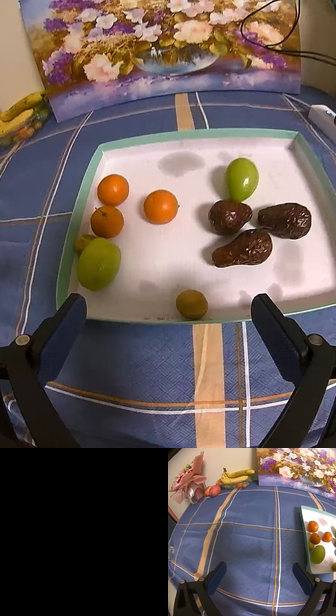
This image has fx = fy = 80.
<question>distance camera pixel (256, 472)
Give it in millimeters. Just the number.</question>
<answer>409</answer>
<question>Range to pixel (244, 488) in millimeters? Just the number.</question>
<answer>396</answer>
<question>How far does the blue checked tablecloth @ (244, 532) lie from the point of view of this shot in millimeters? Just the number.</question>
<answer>237</answer>
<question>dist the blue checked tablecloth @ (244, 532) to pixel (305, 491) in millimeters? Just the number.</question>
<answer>416</answer>
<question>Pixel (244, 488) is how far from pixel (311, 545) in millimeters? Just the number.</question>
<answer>414</answer>
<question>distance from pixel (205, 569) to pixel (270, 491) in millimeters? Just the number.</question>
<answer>413</answer>
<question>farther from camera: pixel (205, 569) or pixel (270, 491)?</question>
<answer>pixel (270, 491)</answer>
